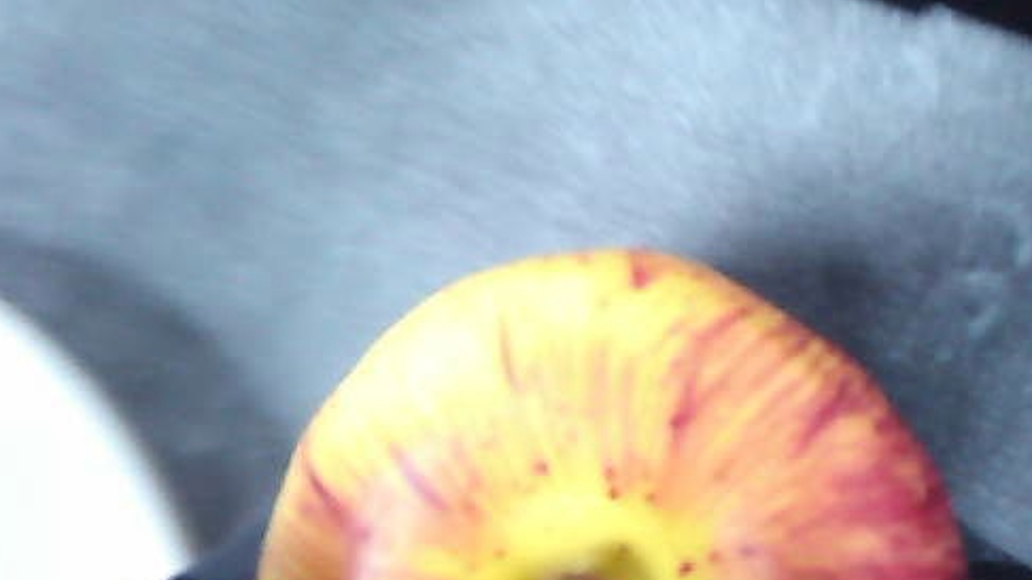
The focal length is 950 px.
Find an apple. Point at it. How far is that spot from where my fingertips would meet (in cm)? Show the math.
Where the fingertips would meet: at (610, 487), depth ≈ 13.4 cm
Apple: at (602, 502), depth ≈ 8.7 cm
Forward = object depth - fingertip depth = 8.7 - 13.4 = -4.7 cm
Right of the fingertips ≈ -0.1 cm
Down from the fingertips ≈ -0.8 cm
Distance = √(forward² + right² + down²) = √((-4.7)² + (-0.1)² + (-0.8)²) = 4.8 cm
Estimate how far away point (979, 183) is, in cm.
16.2
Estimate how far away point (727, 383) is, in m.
0.089
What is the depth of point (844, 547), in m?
0.085
